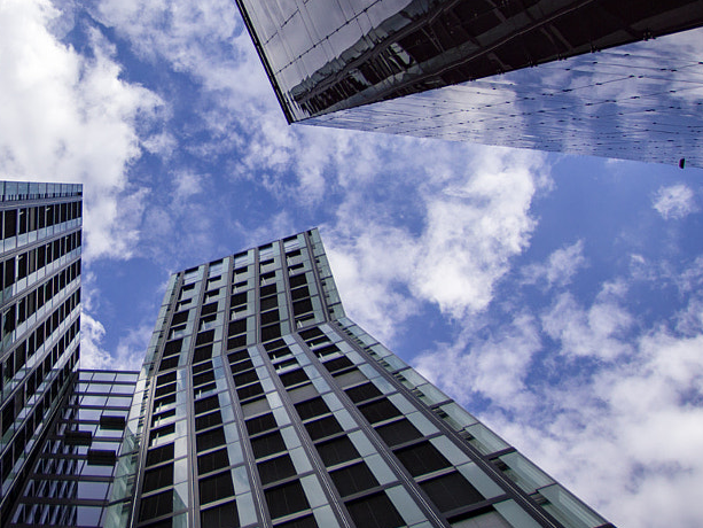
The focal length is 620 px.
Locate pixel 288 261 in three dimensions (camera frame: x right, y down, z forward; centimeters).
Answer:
(-663, -47, 6177)

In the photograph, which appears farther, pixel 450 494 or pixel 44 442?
pixel 44 442

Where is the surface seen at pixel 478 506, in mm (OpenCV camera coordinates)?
(3319, 7454, 24400)

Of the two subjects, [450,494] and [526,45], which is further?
[450,494]

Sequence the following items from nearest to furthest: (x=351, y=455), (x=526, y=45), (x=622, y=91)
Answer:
1. (x=526, y=45)
2. (x=622, y=91)
3. (x=351, y=455)

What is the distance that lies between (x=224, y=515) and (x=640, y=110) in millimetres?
20142

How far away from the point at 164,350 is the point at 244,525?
28673 millimetres

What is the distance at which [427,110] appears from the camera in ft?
88.7

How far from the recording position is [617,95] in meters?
19.4

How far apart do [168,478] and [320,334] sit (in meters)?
18.5

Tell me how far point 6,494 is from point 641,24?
118ft

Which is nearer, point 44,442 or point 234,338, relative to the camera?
point 44,442

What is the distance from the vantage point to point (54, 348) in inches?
1718

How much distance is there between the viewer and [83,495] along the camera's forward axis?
4095 cm

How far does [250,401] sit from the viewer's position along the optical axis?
3737cm

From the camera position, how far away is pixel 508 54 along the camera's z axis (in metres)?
16.8

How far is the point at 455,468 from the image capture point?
27.0m

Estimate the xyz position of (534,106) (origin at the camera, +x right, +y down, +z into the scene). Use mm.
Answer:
(5481, -5372, 22690)

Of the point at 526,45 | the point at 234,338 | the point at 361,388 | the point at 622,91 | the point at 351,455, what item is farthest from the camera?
the point at 234,338

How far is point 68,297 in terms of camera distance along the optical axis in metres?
48.0

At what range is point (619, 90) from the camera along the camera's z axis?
60.8ft

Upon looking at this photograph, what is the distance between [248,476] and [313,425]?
4.99 metres

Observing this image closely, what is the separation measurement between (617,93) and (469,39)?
4.64m
